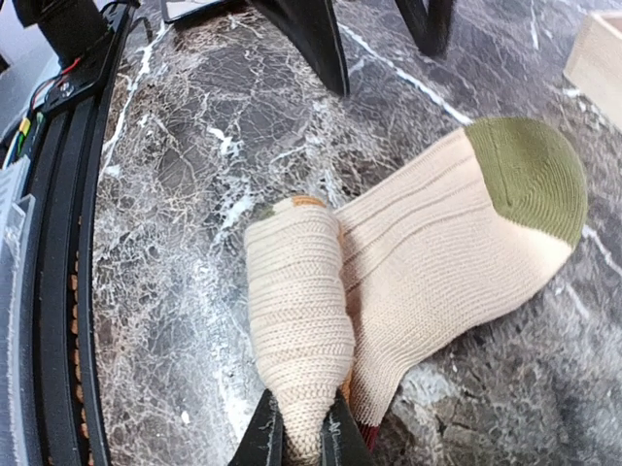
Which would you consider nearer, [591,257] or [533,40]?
[591,257]

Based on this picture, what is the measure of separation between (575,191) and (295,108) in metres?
0.143

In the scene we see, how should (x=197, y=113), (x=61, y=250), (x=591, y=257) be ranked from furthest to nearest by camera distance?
1. (x=197, y=113)
2. (x=61, y=250)
3. (x=591, y=257)

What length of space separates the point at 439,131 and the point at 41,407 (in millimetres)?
244

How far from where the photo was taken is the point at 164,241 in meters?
0.146

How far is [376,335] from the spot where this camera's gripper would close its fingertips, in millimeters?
32

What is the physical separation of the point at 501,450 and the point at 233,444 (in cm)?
9.6

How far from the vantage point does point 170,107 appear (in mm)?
195

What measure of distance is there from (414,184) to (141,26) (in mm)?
337

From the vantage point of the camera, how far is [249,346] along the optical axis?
119mm

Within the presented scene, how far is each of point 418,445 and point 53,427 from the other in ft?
0.520

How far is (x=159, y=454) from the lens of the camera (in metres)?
0.102

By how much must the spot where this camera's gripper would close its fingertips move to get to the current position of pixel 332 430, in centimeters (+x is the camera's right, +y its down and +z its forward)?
(0.7, -0.6, -2.5)

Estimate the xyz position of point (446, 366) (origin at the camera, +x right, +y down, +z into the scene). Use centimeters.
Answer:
(5.1, 4.7, 10.4)

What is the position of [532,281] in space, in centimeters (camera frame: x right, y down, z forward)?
(8.4, 1.7, 10.1)

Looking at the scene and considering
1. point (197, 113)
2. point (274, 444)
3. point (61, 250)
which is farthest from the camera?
point (197, 113)

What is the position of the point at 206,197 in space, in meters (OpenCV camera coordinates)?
(-0.046, -0.017, 0.154)

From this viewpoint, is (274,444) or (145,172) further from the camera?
(145,172)

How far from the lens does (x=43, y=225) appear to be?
6.54 inches

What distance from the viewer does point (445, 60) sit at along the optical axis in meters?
0.180

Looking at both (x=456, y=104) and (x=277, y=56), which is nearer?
(x=456, y=104)

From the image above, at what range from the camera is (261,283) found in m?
0.096

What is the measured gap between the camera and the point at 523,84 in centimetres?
16.3

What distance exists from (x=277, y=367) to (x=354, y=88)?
0.155 meters

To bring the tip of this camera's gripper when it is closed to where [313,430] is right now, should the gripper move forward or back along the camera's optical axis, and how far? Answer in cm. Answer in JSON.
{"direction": "back", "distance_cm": 2.4}

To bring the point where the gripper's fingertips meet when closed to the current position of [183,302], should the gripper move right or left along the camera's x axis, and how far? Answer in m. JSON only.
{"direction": "left", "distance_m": 0.050}

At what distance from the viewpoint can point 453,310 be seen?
4.06 inches
